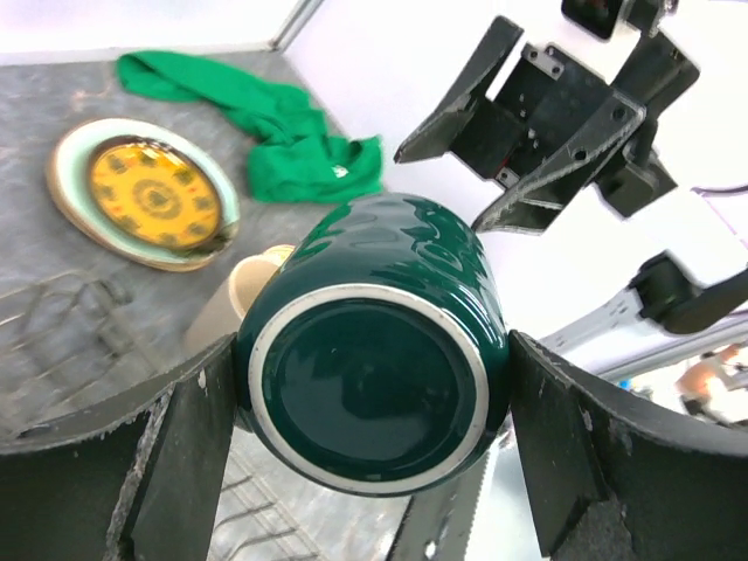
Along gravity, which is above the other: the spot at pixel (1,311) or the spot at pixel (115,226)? It's the spot at pixel (115,226).
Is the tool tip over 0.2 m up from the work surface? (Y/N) Y
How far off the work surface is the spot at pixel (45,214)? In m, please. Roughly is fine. It's 0.00 m up.
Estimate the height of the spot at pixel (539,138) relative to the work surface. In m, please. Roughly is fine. It's 0.39 m up.
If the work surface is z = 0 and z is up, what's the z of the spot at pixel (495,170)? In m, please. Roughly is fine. It's 0.35 m up.
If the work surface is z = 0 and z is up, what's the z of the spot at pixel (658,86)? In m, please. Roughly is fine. It's 0.47 m up.
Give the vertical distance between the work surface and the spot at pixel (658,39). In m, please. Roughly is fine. It's 0.48 m up.
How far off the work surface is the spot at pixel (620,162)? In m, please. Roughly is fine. It's 0.42 m up.
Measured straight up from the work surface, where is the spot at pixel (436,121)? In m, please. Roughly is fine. Its height is 0.35 m.
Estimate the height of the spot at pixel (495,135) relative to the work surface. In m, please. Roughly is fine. Its height is 0.37 m.
